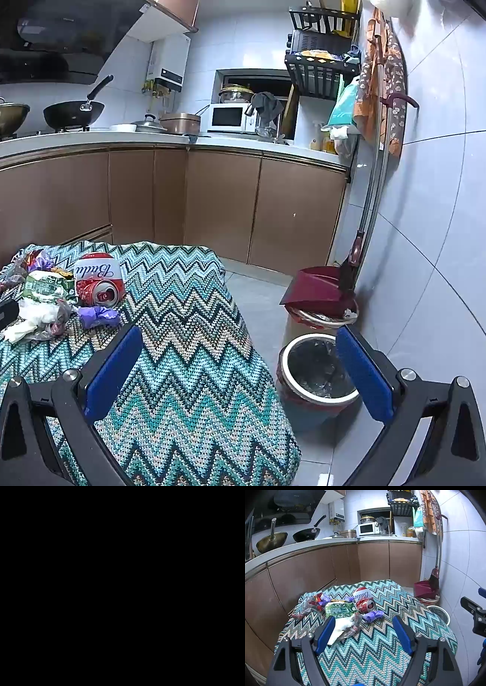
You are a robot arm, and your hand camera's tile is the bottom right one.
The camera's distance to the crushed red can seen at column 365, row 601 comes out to 33.2 centimetres.
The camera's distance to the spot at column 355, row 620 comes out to 27.0 centimetres.
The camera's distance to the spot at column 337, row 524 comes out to 139.1 centimetres.
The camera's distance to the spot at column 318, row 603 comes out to 34.0 centimetres.
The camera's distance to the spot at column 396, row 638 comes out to 23.3 centimetres.
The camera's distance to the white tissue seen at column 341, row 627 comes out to 25.0 centimetres.
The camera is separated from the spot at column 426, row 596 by 66.0 centimetres.
